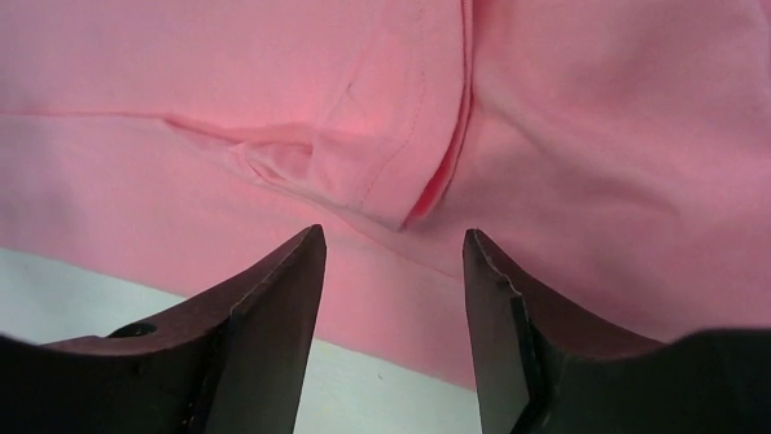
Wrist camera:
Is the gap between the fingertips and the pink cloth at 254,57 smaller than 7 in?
Yep.

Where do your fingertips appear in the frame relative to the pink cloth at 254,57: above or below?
Below.

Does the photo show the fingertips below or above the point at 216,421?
Above.

